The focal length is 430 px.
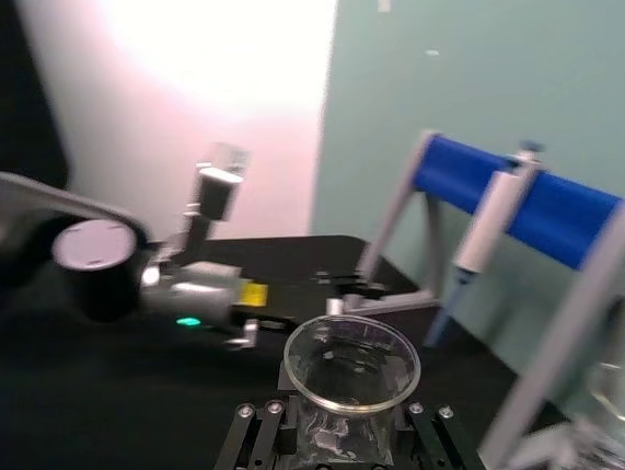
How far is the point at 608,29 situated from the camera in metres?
0.427

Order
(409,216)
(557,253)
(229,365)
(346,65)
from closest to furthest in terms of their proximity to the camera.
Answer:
(557,253)
(229,365)
(409,216)
(346,65)

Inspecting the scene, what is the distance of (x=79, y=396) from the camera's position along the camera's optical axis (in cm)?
43.2

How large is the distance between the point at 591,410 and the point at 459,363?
205mm

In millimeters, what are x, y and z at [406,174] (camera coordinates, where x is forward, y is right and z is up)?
(563, 124, 79)

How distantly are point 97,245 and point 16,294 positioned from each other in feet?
1.072

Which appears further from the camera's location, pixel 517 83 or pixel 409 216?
pixel 409 216

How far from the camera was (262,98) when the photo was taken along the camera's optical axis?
1010mm

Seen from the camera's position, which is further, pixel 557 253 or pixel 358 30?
pixel 358 30

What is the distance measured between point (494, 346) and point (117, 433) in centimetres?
47.2

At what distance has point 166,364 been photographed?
1.592 ft

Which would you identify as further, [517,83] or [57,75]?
[57,75]

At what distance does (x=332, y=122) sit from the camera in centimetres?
103.1

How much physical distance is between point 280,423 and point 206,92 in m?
0.936

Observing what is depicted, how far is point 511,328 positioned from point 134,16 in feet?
2.910

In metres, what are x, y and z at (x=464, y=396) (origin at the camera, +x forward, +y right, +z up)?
(0.494, 0.177, -0.187)

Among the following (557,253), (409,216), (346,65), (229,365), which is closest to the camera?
(557,253)

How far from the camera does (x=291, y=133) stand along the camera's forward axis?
1069 millimetres

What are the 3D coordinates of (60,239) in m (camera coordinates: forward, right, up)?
(0.355, -0.206, -0.004)

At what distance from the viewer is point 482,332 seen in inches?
23.85

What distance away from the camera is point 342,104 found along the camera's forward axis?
97.8cm

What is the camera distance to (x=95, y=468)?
0.361 metres

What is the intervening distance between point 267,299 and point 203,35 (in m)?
0.737
